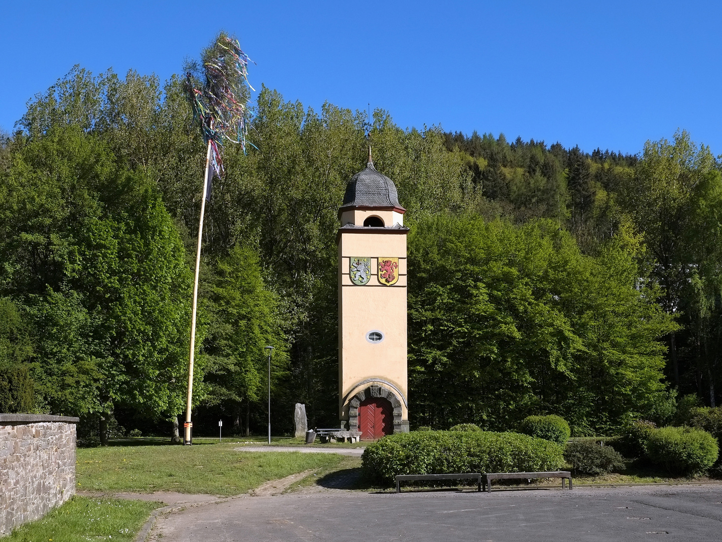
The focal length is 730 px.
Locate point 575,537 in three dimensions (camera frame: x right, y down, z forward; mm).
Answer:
(3220, 4012, 11000)

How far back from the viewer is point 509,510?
13.9m

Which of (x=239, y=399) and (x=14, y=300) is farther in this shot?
(x=239, y=399)

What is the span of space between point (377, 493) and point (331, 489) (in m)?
1.41

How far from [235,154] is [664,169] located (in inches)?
987

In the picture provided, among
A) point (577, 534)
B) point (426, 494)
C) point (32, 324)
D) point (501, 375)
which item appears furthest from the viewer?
point (501, 375)

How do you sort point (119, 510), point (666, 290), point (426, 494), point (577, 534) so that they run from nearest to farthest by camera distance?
point (577, 534)
point (119, 510)
point (426, 494)
point (666, 290)

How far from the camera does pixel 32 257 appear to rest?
112 ft

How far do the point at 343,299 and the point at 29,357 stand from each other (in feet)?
42.0

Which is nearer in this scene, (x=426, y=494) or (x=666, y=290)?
(x=426, y=494)

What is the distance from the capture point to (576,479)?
739 inches

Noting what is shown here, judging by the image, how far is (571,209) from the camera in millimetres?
65812

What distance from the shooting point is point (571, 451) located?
63.1 feet

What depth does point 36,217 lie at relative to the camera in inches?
1259

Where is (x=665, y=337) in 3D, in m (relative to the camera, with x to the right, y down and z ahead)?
(17.91, 3.95, 43.09)

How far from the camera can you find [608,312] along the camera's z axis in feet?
117

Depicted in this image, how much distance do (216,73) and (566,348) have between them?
66.3ft

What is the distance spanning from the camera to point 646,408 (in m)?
35.0

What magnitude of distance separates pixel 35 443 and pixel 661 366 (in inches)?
1197

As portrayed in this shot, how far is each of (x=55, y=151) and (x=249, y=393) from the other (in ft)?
48.9

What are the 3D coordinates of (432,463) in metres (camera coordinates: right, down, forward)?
(1.74, 4.70, 17.84)

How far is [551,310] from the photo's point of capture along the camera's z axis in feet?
116

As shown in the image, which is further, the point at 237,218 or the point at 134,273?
the point at 237,218
